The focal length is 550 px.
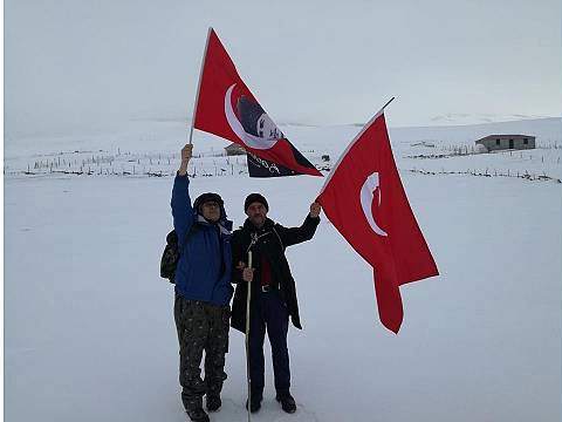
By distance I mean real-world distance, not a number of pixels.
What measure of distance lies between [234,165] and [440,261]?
6.87 meters

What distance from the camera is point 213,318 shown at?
10.2 feet

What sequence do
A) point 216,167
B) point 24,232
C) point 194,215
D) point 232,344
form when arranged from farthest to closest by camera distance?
point 216,167 → point 24,232 → point 232,344 → point 194,215

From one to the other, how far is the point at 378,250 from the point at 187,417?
1.48 metres

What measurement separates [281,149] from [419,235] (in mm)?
988

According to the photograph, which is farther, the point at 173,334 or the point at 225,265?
the point at 173,334

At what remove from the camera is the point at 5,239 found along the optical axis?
7.75 m

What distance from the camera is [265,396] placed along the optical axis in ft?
11.6

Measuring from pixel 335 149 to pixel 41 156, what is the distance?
21.8 ft

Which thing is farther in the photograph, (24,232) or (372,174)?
(24,232)

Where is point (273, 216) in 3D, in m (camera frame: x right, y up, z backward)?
(-0.13, -0.09, -9.41)

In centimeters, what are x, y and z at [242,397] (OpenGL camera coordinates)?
(-24, -118, -350)

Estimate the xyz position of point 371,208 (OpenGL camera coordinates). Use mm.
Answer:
(543, 18, -3313)

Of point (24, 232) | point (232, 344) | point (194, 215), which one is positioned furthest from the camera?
point (24, 232)

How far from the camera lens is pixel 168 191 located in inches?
444

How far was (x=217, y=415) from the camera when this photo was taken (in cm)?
328

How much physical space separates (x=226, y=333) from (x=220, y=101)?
4.44 feet

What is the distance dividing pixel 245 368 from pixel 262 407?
582 millimetres

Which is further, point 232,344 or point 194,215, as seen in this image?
point 232,344

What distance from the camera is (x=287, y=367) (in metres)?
3.28

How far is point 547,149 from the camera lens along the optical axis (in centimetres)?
1227

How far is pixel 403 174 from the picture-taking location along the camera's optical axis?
12639 millimetres

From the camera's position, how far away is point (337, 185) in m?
3.25
